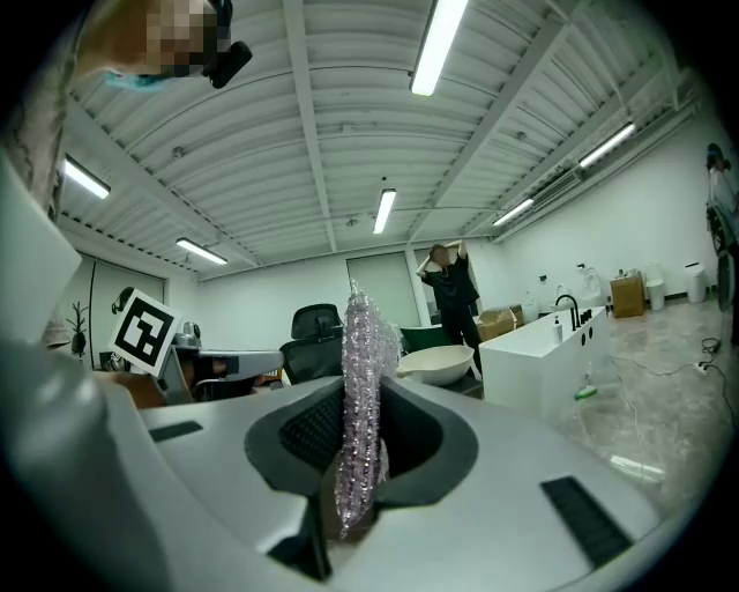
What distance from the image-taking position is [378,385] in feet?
0.289

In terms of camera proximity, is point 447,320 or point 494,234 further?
point 494,234

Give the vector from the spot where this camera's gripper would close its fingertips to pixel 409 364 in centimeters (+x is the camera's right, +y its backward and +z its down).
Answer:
(19.4, -64.2, 27.9)

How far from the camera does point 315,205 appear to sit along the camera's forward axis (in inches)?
97.91

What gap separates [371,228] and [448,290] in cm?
241.5

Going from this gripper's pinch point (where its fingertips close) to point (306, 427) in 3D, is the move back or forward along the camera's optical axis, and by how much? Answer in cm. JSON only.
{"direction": "back", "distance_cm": 4.4}

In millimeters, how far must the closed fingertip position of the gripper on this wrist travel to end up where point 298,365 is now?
963

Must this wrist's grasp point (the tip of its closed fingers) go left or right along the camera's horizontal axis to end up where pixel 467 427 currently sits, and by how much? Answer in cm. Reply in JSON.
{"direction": "right", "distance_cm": 4.3}

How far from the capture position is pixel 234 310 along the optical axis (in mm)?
3504

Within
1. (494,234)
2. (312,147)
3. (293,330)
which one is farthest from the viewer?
(494,234)

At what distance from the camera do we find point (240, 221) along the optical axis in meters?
2.321

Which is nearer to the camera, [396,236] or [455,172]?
[455,172]

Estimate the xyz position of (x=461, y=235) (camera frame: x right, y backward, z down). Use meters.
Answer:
(2.545, -4.317, -1.548)

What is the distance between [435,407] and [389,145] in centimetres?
237.1

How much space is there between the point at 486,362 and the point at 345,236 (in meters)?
3.413

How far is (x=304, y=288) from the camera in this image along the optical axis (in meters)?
3.855

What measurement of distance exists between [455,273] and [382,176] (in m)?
1.644

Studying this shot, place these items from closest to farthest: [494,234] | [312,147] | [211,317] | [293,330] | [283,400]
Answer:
[283,400], [293,330], [312,147], [211,317], [494,234]

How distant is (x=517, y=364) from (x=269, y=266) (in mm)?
4603

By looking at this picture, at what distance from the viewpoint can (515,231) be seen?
3.856 meters

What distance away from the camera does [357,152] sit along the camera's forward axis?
5.557ft

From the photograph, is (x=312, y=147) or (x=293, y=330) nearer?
(x=293, y=330)

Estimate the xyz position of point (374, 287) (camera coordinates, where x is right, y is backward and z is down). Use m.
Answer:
(0.157, -4.205, -0.112)

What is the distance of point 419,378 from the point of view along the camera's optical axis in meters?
0.574

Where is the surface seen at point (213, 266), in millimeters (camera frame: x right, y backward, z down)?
(-3773, -3398, -618)

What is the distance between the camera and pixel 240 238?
277.0cm

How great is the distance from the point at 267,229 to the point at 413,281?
3453 millimetres
